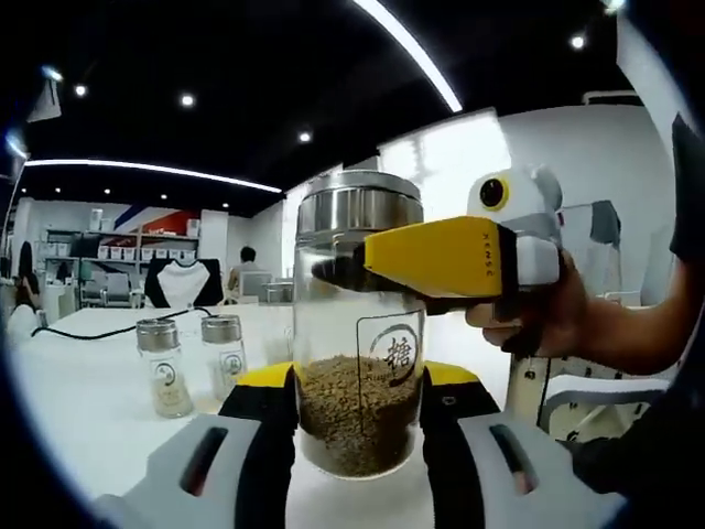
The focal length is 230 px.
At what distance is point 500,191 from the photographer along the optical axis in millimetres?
138

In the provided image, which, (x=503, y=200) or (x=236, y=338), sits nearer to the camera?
(x=503, y=200)

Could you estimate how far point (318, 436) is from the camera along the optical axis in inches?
2.95

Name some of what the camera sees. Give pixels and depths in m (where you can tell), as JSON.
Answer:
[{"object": "printed label", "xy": [391, 355], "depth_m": 0.076}, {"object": "white bench", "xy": [77, 375]}, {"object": "brushed steel lid", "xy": [358, 204], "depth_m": 0.077}, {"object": "seasoning bottle", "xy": [358, 331], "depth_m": 0.074}]

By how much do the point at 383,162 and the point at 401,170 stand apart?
12.45 inches

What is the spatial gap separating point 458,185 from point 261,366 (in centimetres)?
249.4

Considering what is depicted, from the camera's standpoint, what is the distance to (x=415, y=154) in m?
2.560

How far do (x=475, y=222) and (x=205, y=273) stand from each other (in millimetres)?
1273

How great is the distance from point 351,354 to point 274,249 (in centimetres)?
472.8

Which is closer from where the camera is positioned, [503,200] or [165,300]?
[503,200]

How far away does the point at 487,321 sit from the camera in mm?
127

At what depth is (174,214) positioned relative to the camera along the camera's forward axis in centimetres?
375.9

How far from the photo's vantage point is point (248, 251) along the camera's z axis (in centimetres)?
258.2

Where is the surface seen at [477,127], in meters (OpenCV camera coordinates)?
(1.335, -1.533, 2.039)

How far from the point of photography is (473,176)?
6.975ft

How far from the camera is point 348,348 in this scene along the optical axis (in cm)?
7.4

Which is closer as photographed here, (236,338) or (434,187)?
(236,338)

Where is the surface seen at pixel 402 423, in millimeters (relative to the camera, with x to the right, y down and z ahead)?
(17, 64, 76)
